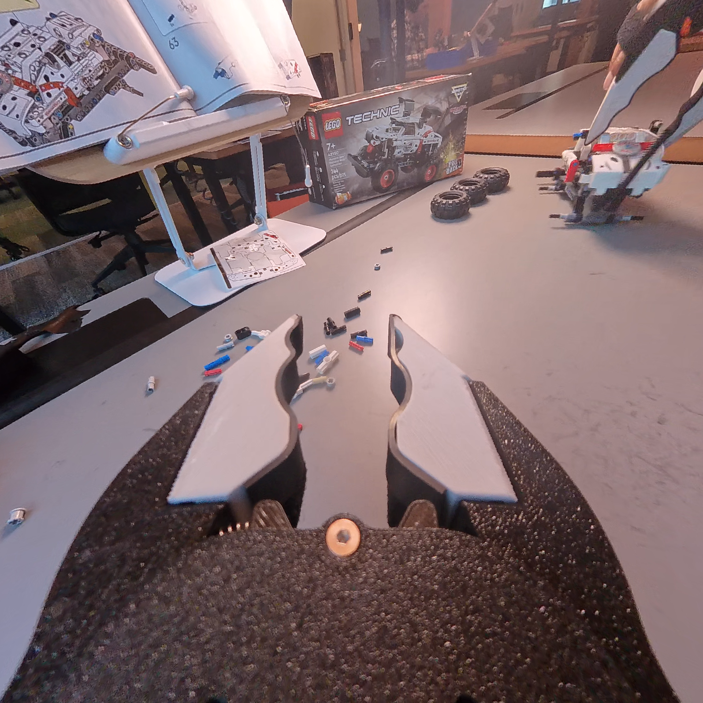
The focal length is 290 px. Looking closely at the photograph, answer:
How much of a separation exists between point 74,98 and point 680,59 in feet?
5.301

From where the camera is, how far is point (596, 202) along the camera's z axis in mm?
344

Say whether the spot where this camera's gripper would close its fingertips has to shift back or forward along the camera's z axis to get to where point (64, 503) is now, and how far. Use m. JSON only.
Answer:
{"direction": "forward", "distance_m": 0.050}

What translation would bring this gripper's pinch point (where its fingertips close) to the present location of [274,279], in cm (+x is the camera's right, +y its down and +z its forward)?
(-10.0, -7.9, 23.0)

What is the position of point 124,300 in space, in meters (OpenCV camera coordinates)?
(-0.306, -0.069, 0.397)

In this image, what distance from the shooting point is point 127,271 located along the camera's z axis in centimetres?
212.8

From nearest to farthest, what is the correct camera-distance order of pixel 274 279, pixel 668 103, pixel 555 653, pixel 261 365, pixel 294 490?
pixel 555 653 < pixel 294 490 < pixel 261 365 < pixel 274 279 < pixel 668 103

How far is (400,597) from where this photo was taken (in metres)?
0.045

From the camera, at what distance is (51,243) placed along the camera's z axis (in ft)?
9.176

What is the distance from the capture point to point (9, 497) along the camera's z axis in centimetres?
21.2

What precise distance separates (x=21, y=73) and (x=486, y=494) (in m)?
0.398

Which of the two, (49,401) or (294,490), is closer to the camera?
(294,490)

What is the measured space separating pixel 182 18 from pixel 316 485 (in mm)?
430

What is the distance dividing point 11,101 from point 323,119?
0.345 meters

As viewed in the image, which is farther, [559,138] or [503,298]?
[559,138]

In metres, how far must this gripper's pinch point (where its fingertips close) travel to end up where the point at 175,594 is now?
0.122

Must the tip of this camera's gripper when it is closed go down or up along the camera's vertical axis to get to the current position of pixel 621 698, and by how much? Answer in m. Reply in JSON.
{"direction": "down", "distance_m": 0.058}

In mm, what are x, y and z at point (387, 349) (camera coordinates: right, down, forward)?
(32, -2, 265)

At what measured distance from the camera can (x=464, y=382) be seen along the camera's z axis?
0.094 m

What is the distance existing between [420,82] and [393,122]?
70mm

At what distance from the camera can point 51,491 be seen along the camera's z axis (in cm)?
21.1

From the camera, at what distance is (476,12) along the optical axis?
108.58 inches

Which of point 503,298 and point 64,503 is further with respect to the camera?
point 503,298

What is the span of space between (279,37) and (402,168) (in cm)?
24.9

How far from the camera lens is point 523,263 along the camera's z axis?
330 millimetres

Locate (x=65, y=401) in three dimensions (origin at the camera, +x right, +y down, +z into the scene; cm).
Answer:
(-26.6, 4.7, 27.5)

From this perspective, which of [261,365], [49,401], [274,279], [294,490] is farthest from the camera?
[274,279]
